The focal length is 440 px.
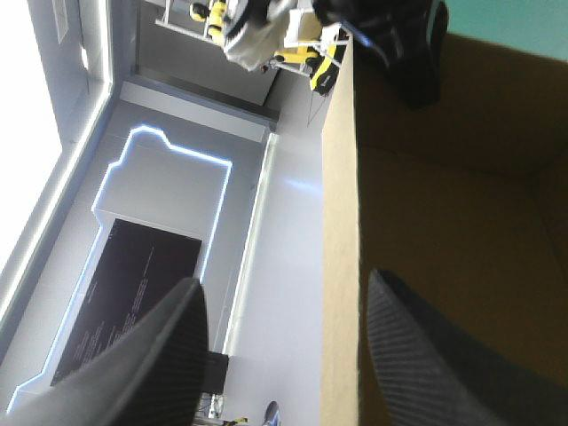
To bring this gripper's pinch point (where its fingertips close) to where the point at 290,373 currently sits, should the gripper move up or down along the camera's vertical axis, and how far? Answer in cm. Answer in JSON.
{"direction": "down", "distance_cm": 113.4}

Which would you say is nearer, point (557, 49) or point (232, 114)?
point (557, 49)

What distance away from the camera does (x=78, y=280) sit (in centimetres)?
443.1

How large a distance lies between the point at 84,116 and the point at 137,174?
972 mm

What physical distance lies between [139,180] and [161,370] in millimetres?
5329

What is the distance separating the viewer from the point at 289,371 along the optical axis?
282.9 centimetres

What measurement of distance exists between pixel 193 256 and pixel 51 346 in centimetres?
156.9

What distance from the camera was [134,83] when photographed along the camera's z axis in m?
5.786

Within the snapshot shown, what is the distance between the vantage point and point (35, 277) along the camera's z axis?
434.2 centimetres

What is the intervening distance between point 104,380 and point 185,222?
5145 millimetres

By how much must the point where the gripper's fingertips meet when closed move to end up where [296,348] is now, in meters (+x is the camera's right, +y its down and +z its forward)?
(0.104, 0.984, 2.721)

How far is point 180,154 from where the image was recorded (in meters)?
5.459

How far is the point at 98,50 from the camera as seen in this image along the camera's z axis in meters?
5.015

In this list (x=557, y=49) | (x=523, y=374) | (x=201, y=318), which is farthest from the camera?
(x=557, y=49)

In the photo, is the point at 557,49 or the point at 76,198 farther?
the point at 76,198

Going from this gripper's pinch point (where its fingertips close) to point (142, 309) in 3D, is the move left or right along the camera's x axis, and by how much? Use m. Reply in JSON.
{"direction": "left", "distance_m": 1.414}

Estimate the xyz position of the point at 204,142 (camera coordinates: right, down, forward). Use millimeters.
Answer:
(-980, -629, 5661)

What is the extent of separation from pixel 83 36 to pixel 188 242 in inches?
100.99

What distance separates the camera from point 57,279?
437.6 cm

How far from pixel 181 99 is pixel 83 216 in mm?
2050

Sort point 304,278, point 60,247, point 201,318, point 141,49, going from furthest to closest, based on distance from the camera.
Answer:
1. point 141,49
2. point 60,247
3. point 304,278
4. point 201,318

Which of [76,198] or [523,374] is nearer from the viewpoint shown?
[523,374]

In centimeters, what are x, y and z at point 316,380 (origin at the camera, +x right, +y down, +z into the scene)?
(19.6, 103.8, 242.0)

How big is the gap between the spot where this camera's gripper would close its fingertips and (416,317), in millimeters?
40

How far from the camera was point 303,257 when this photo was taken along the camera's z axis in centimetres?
324.7

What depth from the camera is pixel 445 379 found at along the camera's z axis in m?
0.070

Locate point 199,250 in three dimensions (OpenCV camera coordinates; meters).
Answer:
(-0.918, 0.674, 4.957)
